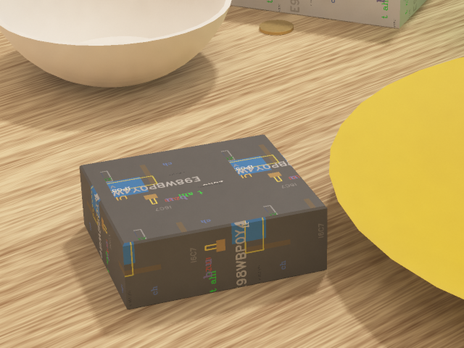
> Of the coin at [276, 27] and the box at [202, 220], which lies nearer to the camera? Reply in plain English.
I'd say the box.
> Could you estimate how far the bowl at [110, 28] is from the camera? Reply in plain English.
About 73.9 cm.
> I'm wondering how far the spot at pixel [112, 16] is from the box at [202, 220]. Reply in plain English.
That's roughly 26.7 cm.
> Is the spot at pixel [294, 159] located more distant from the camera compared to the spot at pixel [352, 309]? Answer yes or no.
Yes
